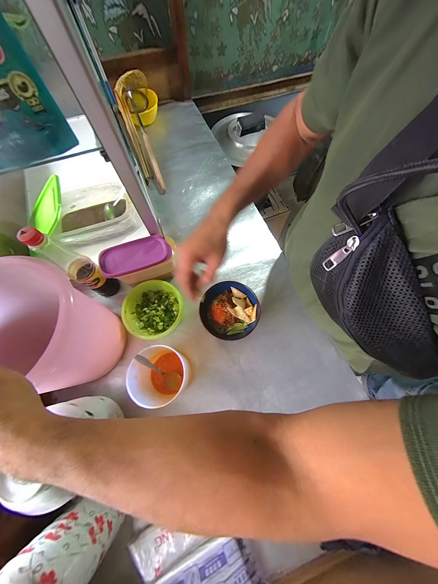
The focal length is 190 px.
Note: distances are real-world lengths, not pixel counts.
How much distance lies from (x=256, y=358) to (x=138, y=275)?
38.4 centimetres

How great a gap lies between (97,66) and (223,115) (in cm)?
58.4

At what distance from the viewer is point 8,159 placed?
0.284 m

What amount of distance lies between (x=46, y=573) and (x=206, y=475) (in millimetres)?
356

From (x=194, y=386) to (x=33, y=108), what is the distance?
1.897 feet

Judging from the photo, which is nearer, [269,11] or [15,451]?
[15,451]

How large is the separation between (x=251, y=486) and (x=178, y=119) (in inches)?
46.09

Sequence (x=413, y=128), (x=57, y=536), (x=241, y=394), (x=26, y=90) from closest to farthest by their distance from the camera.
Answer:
1. (x=413, y=128)
2. (x=26, y=90)
3. (x=57, y=536)
4. (x=241, y=394)

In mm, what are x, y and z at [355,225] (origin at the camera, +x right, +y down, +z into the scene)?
(124, -60, 177)

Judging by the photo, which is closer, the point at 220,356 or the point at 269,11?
the point at 220,356

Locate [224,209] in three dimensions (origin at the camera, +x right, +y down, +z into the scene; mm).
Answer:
(9, -140, 330)

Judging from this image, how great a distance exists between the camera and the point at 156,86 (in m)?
0.830

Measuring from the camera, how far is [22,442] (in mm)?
161

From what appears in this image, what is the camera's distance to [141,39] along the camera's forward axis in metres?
0.728

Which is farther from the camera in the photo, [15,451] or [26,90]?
[26,90]

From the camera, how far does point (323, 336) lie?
1.766 ft

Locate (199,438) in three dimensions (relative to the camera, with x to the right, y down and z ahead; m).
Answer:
(-0.016, 0.123, 0.163)

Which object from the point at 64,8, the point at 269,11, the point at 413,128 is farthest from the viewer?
the point at 269,11

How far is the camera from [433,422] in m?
0.123

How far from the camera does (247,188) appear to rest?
336mm

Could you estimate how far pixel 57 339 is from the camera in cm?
30.0

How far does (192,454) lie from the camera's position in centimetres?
15.4

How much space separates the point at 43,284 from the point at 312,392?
68.0 centimetres
